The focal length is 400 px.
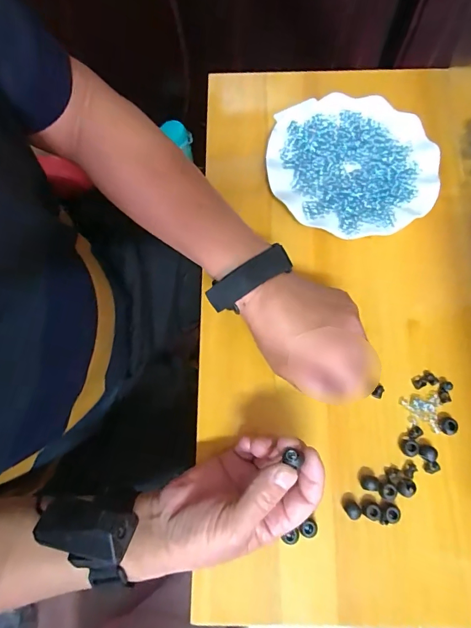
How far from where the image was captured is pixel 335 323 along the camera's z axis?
0.311m

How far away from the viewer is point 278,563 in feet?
1.123

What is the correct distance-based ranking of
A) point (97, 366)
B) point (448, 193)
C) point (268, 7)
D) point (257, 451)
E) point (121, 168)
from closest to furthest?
point (257, 451) < point (121, 168) < point (97, 366) < point (448, 193) < point (268, 7)

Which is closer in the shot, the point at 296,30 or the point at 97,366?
the point at 97,366

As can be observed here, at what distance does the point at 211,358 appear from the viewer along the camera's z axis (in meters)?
0.393

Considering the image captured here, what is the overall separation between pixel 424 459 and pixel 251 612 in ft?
0.643

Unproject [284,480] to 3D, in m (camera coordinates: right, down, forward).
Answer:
(0.034, 0.117, 0.279)

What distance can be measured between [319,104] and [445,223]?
20.3cm

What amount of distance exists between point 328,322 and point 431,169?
0.250m

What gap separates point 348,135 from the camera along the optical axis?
0.456 m

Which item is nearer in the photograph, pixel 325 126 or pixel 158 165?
pixel 158 165

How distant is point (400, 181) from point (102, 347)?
362 mm

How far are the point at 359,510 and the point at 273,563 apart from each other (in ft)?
0.288

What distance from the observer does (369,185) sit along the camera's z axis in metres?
0.434

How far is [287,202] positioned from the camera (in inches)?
16.71

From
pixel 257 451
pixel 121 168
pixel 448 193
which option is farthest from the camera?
pixel 448 193

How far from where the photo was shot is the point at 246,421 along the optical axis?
1.231ft

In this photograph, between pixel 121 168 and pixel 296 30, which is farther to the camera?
pixel 296 30

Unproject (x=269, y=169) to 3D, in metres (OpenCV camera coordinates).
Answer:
(0.038, -0.161, 0.441)

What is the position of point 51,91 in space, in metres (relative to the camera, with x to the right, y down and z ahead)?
(-0.139, -0.168, 0.299)

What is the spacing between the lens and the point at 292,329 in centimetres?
31.2

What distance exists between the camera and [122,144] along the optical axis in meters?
0.320

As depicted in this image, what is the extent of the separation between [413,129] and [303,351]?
305 mm
